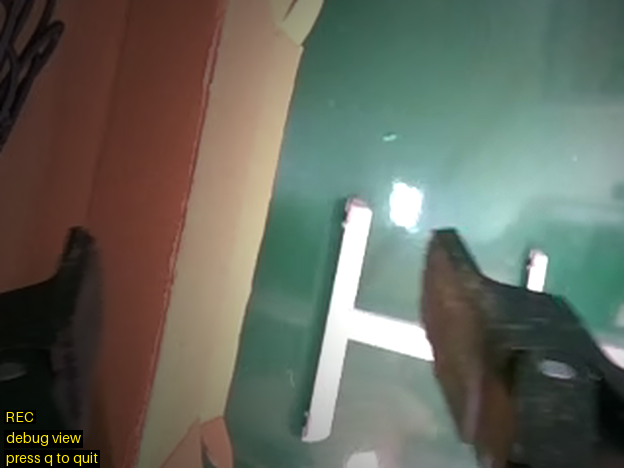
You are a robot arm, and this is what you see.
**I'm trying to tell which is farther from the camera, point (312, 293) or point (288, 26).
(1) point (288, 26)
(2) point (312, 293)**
(2) point (312, 293)

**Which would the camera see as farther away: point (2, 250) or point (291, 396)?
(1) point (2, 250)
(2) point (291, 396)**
(2) point (291, 396)

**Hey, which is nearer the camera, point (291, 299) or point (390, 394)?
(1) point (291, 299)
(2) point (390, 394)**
(1) point (291, 299)

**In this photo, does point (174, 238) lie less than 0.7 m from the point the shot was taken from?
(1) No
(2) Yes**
(2) Yes

